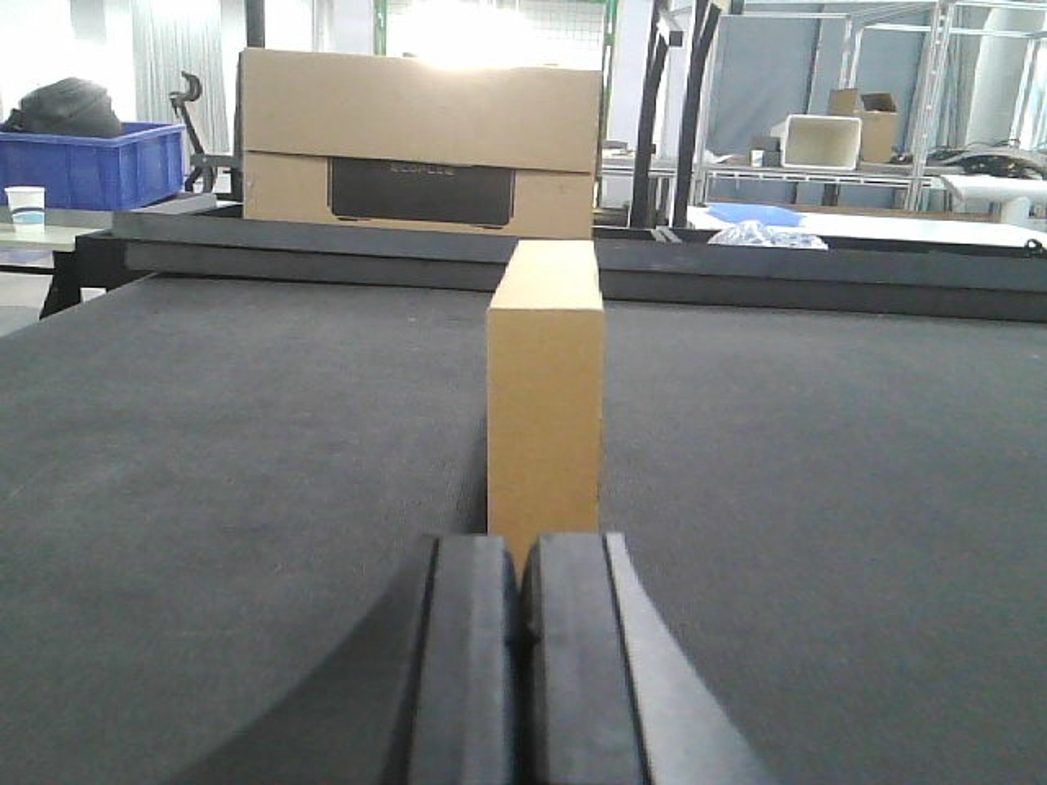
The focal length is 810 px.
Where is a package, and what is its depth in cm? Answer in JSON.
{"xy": [545, 394], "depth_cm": 36.5}
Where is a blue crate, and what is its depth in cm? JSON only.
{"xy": [100, 162], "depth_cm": 158.9}
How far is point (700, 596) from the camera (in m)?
0.42
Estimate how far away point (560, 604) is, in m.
0.10
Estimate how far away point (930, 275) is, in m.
1.05
